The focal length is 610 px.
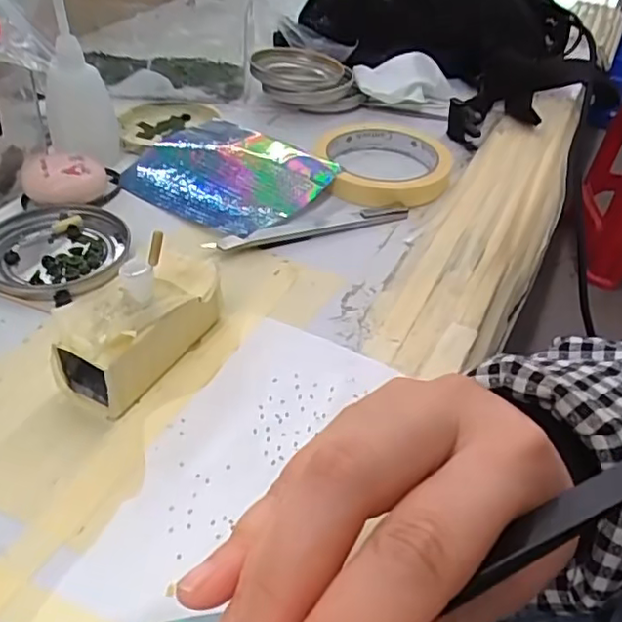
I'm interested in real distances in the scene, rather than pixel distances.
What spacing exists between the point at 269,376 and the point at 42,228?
0.180 m

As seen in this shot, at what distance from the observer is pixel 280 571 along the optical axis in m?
0.129

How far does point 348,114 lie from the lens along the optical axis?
52.5 centimetres

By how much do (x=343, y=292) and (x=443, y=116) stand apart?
10.15 inches

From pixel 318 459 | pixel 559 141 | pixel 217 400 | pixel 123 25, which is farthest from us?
pixel 123 25

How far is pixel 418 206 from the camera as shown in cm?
40.6

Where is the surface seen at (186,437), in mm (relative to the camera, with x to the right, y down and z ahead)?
(-52, 53, 258)

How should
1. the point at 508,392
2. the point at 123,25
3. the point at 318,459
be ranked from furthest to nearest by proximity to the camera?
the point at 123,25
the point at 508,392
the point at 318,459

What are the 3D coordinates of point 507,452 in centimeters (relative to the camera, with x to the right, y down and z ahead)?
(4.6, 3.3, 14.3)

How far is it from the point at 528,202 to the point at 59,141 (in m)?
0.326

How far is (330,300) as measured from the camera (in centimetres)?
33.4

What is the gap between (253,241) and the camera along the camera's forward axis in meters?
0.361

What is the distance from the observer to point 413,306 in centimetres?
33.1

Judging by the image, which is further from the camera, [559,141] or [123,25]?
[123,25]

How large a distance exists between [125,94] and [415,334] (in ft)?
1.172

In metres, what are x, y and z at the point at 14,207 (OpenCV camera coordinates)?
(-0.181, -0.063, 0.375)

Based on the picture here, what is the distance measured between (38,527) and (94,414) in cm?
5.3

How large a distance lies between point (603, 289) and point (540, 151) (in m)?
1.358

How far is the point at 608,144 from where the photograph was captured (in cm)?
173.3

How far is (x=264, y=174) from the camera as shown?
1.351 feet

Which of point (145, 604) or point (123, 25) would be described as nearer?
point (145, 604)

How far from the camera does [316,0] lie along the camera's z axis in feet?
2.120

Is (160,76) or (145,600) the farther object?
(160,76)
